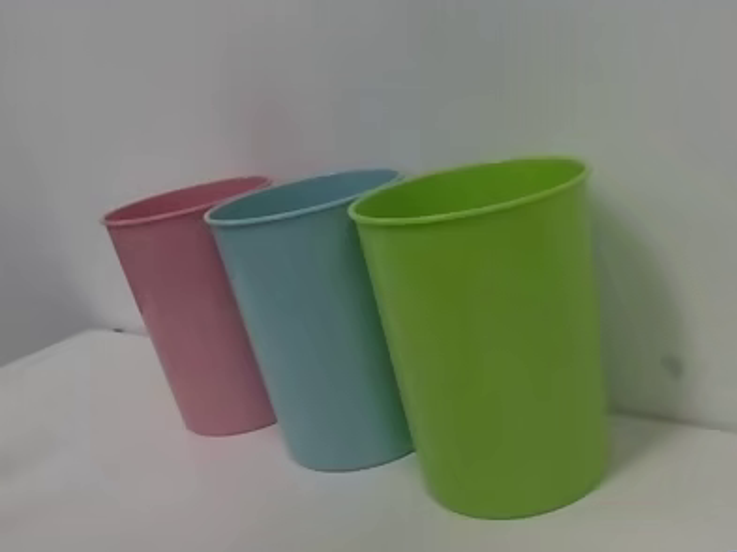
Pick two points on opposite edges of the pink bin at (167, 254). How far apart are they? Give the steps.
True size ≈ 25.9 cm
Edge pixels: (184, 189), (233, 432)
Size in pixels = sqrt((233 - 184)^2 + (432 - 189)^2) = 248 px
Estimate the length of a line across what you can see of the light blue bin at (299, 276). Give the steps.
True size ≈ 26.6 cm
Edge pixels: (299, 180), (356, 467)
Size in pixels = sqrt((356 - 299)^2 + (467 - 180)^2) = 293 px
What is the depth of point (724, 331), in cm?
55.2
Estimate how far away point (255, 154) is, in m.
0.76
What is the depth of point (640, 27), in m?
0.49
